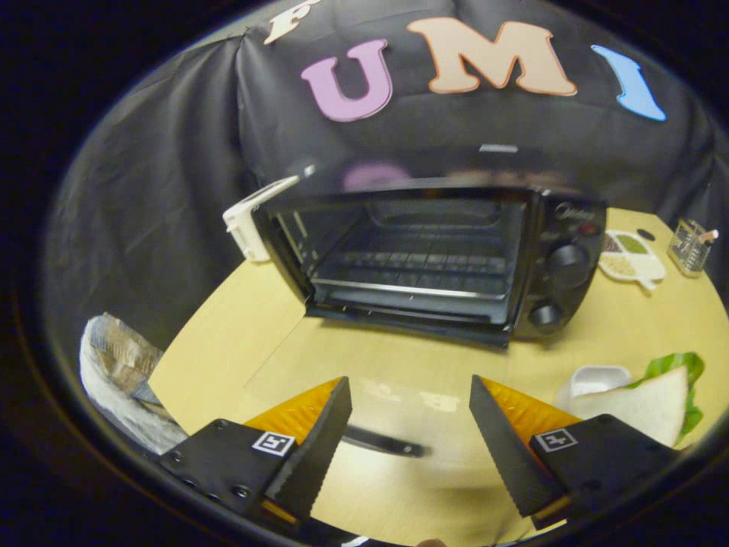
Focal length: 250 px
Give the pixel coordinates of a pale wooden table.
(241, 318)

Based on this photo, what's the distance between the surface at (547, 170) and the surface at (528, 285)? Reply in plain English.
Straight line: 11.9 cm.

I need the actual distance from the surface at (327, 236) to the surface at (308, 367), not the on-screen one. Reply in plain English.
The distance is about 20.0 cm.

